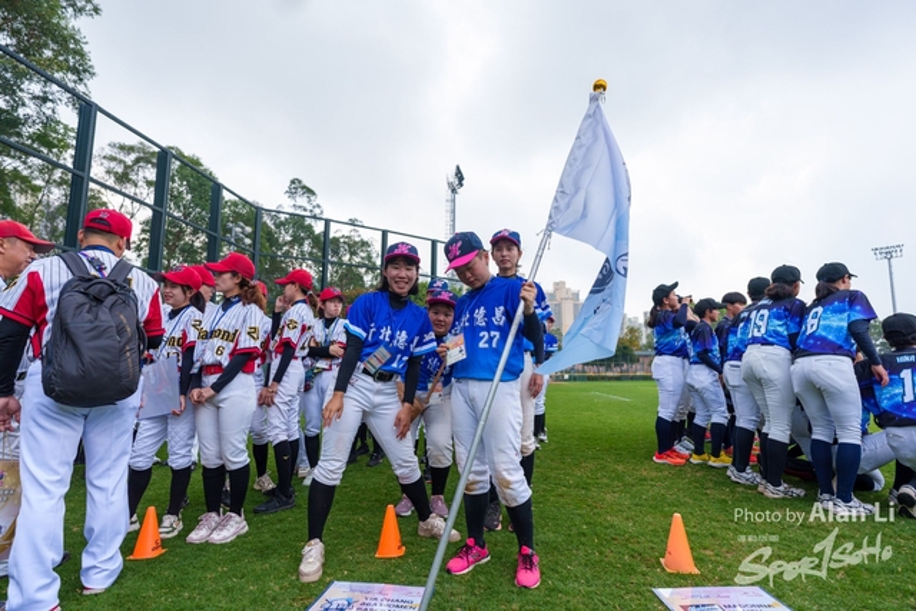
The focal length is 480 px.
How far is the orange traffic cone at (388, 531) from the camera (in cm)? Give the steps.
Edge pixels: (392, 504), (379, 558)
True size ≈ 39.7 cm
Size in pixels = √((392 − 379)² + (558 − 504)²) = 56 px
Distance = focal length × true size / size in pixels = 480 × 39.7 / 56 = 340.3 cm
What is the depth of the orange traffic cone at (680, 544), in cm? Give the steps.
Edge pixels: (674, 512), (694, 574)
True size ≈ 42.2 cm
Size in pixels = √((694 − 674)² + (574 − 512)²) = 65 px
Distance = focal length × true size / size in pixels = 480 × 42.2 / 65 = 311.6 cm
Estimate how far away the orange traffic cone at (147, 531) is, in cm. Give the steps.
Edge pixels: (155, 507), (134, 560)
True size ≈ 40.3 cm
Size in pixels = √((155 − 134)² + (560 − 507)²) = 57 px
Distance = focal length × true size / size in pixels = 480 × 40.3 / 57 = 339.4 cm
